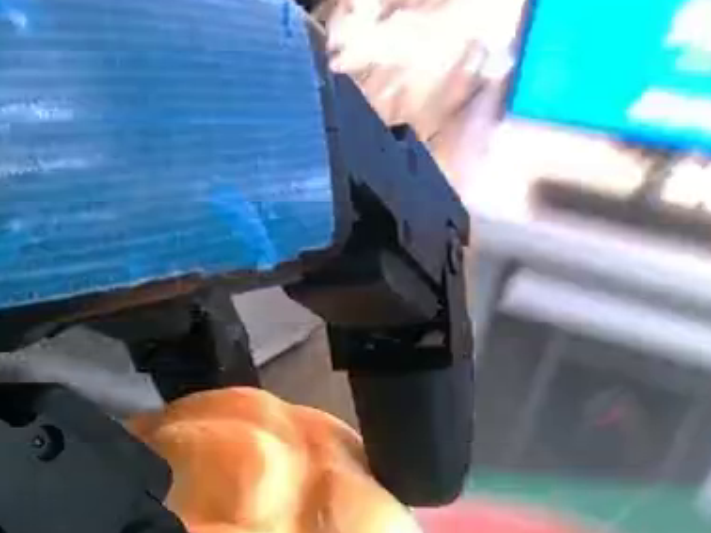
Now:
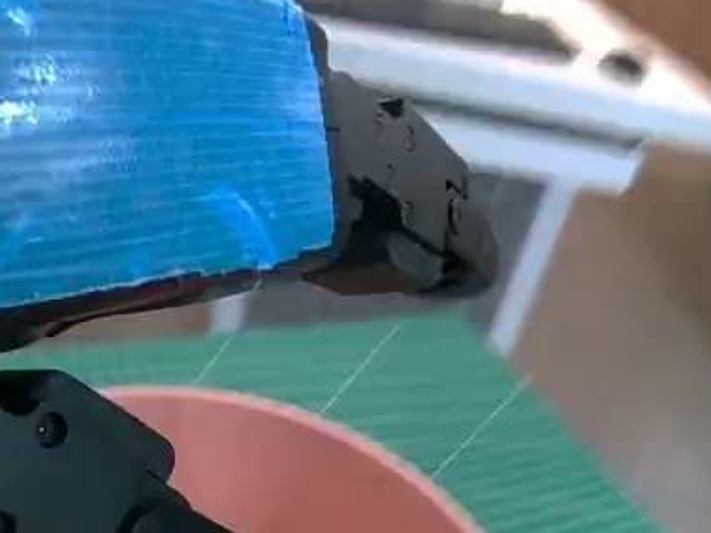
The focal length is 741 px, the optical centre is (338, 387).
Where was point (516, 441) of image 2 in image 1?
out of view
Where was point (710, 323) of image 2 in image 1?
out of view
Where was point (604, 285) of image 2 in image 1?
out of view
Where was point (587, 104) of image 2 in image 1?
out of view
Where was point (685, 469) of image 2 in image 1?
out of view
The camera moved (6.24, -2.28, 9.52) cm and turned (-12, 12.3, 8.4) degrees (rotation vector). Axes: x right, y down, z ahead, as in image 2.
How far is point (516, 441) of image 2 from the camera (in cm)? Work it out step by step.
Match in image 1: out of view, so can't triangulate
Estimated depth ≈ 41.9 cm
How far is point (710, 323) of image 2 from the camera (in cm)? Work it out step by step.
Match in image 1: out of view, so can't triangulate
Estimated depth ≈ 213.7 cm
